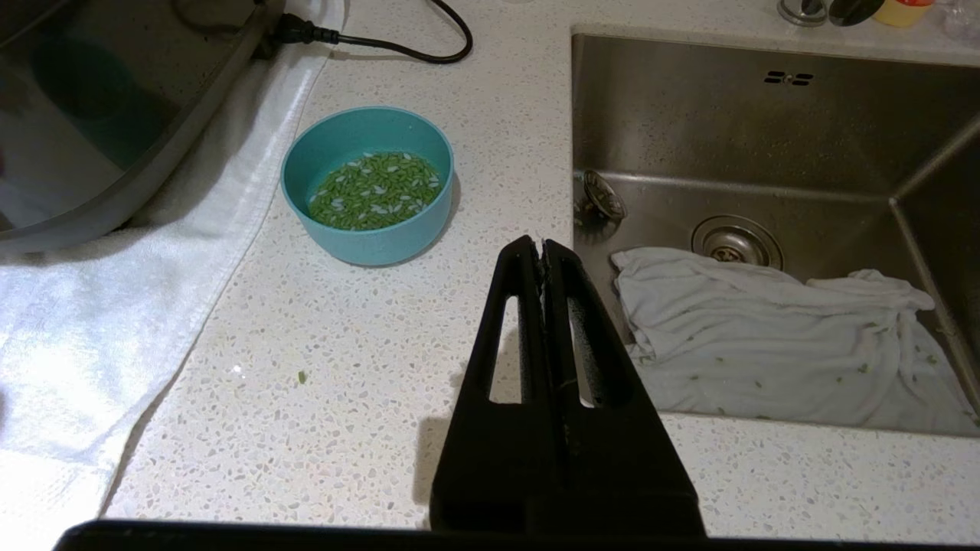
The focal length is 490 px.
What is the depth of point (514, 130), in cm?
41.8
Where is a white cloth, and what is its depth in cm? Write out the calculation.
Pixel: (763, 347)
Endpoints: (631, 326), (943, 353)
Apparent size = √((943 - 631)² + (353 - 326)²) = 313 px
Real size ≈ 36.2 cm
Depth = focal length × real size / apparent size = 490 × 36.2 / 313 = 56.7 cm
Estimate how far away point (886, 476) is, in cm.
28.9
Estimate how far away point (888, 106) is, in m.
0.542
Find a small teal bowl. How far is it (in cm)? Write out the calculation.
Pixel: (362, 131)
Endpoints: (367, 107), (367, 265)
Apparent size = 265 - 107 = 158 px
Real size ≈ 11.5 cm
Depth = focal length × real size / apparent size = 490 × 11.5 / 158 = 35.7 cm
